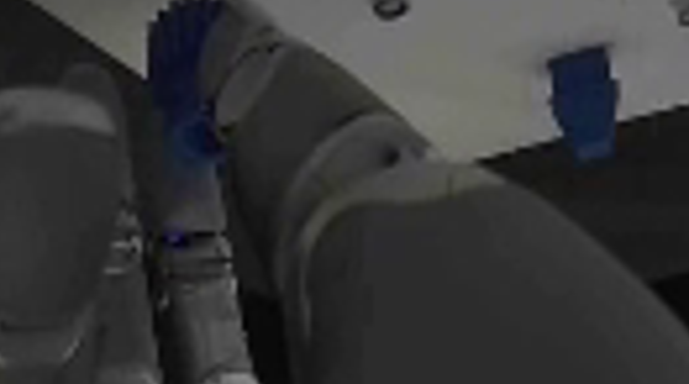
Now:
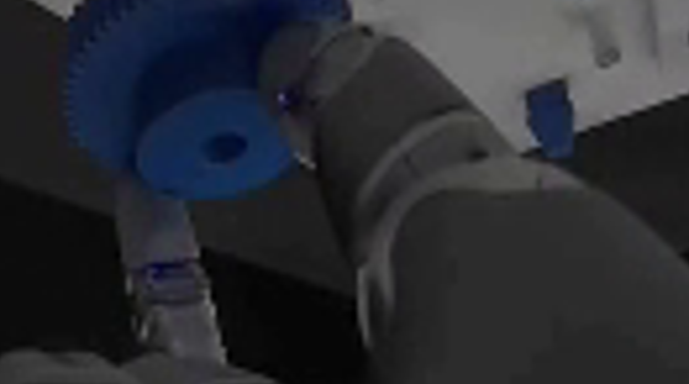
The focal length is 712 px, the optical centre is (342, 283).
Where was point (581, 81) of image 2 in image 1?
[633, 50]
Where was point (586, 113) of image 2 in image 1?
[631, 98]
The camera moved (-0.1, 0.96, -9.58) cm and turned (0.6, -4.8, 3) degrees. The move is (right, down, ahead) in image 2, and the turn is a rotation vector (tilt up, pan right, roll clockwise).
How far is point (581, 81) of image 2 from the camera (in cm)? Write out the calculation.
Match in image 1: (633, 50)
Lens distortion: too large to triangulate
Depth ≈ 29.4 cm
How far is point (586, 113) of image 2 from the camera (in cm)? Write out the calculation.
Match in image 1: (631, 98)
Lens distortion: too large to triangulate
Depth ≈ 32.5 cm
